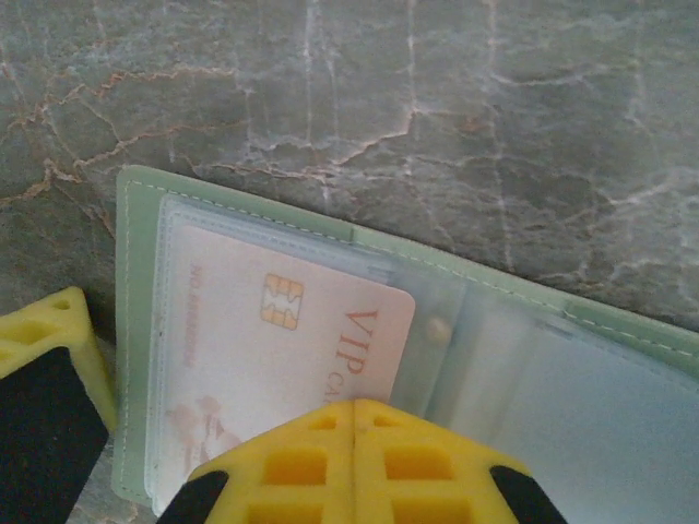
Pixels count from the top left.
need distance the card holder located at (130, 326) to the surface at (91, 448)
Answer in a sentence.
The distance separating the card holder located at (130, 326) and the surface at (91, 448) is roughly 3.3 cm.
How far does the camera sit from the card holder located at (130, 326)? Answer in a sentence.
The distance from the camera to the card holder located at (130, 326) is 11.3 cm.
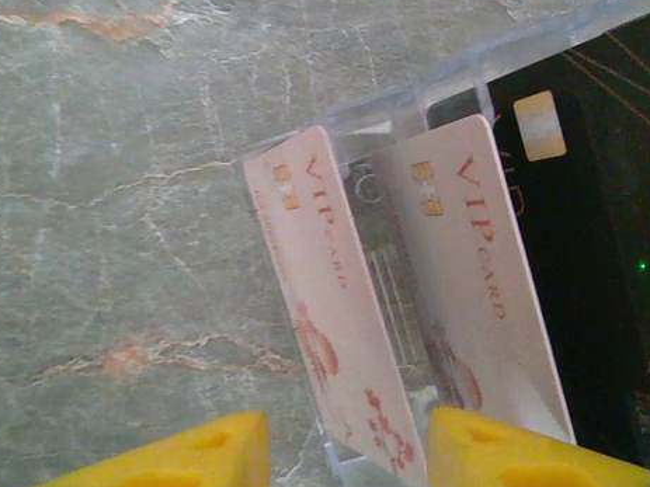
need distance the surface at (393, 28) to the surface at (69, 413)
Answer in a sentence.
The distance separating the surface at (393, 28) and the surface at (69, 413) is roughly 15.4 cm.
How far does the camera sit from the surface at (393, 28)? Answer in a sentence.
The distance from the camera to the surface at (393, 28) is 15.7 cm.
